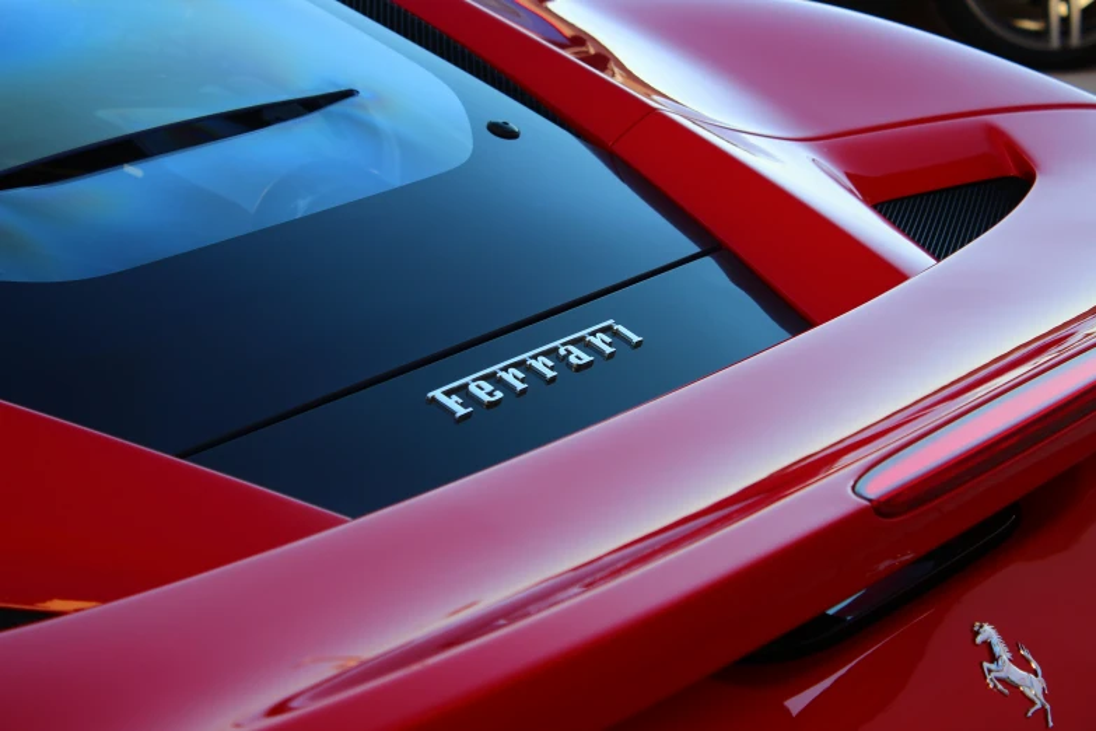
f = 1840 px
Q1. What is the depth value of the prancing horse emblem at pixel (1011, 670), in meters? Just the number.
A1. 1.310

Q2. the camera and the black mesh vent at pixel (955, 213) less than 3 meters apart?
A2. yes

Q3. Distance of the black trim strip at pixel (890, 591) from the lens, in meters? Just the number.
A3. 1.306

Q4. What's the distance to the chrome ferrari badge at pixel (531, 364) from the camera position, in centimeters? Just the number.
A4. 138.0

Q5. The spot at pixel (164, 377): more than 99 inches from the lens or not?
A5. no

